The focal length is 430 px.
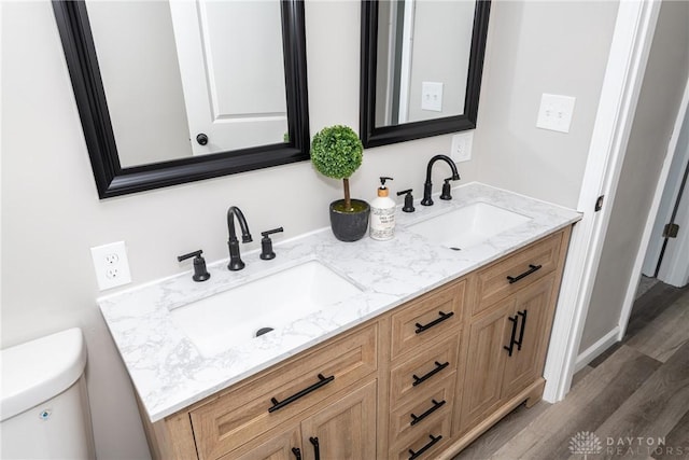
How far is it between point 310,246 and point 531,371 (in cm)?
113

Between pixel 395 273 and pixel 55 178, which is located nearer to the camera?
pixel 55 178

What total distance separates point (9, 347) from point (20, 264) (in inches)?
8.1

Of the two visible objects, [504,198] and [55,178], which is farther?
[504,198]

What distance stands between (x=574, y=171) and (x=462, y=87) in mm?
531

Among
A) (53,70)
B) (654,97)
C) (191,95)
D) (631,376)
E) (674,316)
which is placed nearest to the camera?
(53,70)

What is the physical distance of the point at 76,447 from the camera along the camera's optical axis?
3.31 feet

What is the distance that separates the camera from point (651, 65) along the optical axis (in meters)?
1.51

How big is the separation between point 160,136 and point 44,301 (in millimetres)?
493

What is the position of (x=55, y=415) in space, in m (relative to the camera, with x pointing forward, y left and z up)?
(0.95, 0.64, -0.41)

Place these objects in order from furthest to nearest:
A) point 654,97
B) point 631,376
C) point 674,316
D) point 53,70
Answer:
1. point 674,316
2. point 631,376
3. point 654,97
4. point 53,70

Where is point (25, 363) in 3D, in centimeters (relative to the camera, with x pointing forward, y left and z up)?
(95, 71, -30)

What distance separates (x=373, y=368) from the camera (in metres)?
1.16

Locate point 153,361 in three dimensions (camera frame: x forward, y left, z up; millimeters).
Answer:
(896, 400, -275)

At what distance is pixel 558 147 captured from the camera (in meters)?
1.59

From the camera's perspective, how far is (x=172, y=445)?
33.3 inches

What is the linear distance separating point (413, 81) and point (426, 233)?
0.57m

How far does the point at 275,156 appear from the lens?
4.22ft

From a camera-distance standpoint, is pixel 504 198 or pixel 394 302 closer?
pixel 394 302

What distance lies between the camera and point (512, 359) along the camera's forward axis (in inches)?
65.4

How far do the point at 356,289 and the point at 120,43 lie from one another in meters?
0.83

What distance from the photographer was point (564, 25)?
1.46 metres

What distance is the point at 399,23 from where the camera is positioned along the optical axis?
147 centimetres
